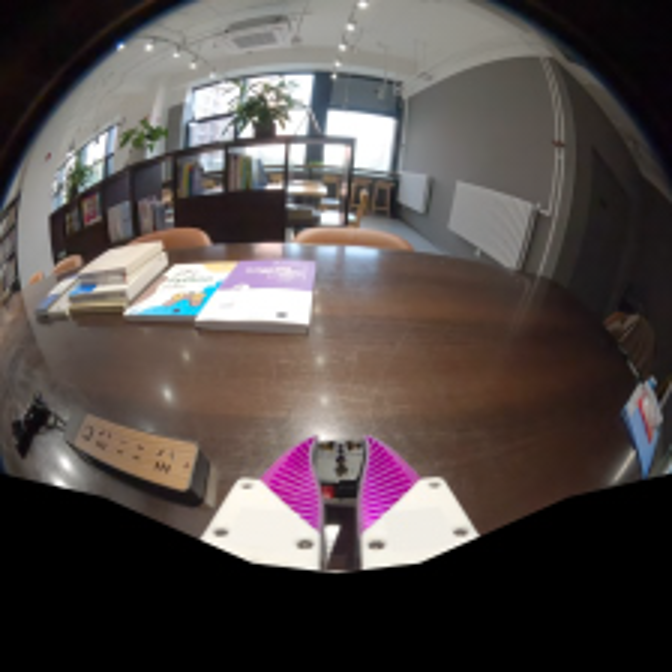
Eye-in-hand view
(1) Can you tell how far the point at [514, 478] is from the camera?
Solution: 0.22 m
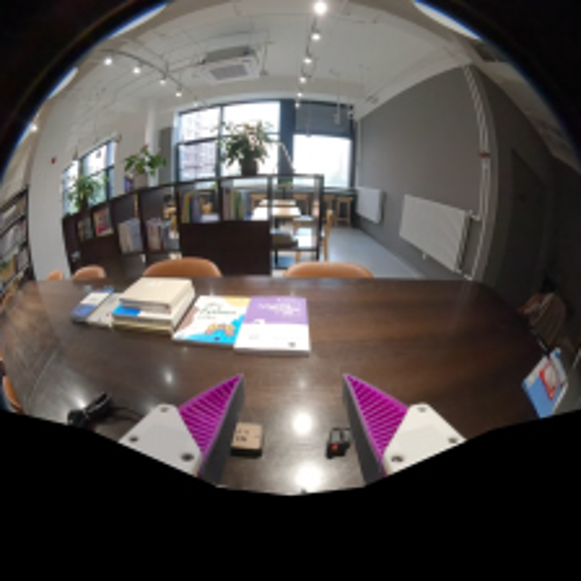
(2) Can you tell how far the point at [162, 149] is from the camera?
Solution: 4.77 m
